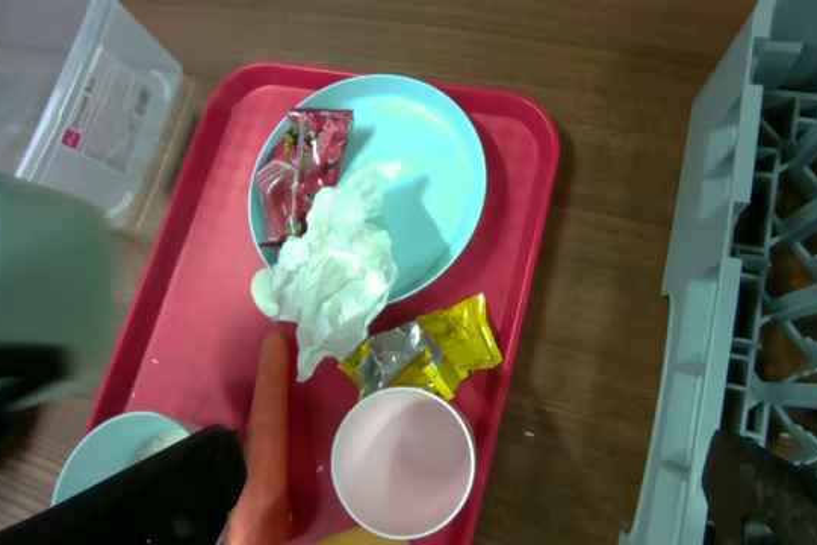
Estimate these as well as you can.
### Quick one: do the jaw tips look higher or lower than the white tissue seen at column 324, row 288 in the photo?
lower

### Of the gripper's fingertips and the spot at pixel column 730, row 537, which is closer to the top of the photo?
the gripper's fingertips

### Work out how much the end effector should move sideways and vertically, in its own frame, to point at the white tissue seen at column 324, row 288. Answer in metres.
0.096 metres left; 0.072 metres down

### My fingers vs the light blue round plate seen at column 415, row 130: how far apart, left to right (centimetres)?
4.4 centimetres left

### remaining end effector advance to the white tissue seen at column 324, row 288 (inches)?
8.4 inches

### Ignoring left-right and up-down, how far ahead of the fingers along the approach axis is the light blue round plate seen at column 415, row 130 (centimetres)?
32.1 centimetres

